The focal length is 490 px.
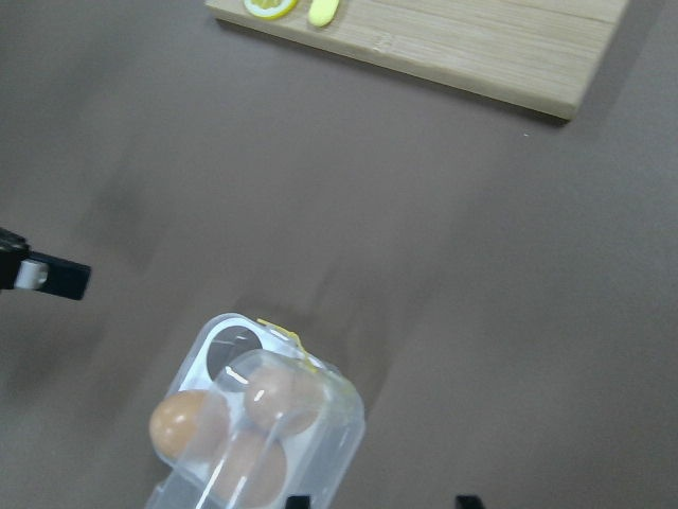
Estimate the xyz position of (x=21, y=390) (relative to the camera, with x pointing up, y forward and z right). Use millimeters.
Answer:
(-113, 401, -262)

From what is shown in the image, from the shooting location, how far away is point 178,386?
319 millimetres

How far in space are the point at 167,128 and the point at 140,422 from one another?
0.245 metres

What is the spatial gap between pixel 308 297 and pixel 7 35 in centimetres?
49.5

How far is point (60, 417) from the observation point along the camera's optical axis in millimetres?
381

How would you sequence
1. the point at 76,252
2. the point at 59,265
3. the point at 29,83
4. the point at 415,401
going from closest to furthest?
1. the point at 415,401
2. the point at 59,265
3. the point at 76,252
4. the point at 29,83

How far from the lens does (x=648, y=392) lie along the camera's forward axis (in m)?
0.265

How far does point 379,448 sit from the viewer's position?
0.986 feet

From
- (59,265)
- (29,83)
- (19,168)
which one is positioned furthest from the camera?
(29,83)

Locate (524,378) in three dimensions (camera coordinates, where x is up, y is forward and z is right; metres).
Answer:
(-0.073, 0.287, 0.108)

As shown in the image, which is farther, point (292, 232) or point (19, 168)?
point (19, 168)

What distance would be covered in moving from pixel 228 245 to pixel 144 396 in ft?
0.417

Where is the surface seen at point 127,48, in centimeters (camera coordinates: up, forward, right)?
(20.1, 48.0, -20.8)

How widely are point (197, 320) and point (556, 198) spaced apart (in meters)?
0.265

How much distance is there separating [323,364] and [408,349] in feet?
0.186

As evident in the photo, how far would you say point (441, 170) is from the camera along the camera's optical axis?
340 mm

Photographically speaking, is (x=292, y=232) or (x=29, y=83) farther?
(x=29, y=83)

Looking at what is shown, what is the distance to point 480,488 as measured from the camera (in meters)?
0.278

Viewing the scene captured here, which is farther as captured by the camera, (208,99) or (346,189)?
(208,99)

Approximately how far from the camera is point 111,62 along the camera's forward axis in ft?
1.577

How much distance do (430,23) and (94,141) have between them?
0.318m

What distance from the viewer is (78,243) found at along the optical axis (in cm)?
42.7

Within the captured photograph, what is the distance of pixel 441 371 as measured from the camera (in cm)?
30.2
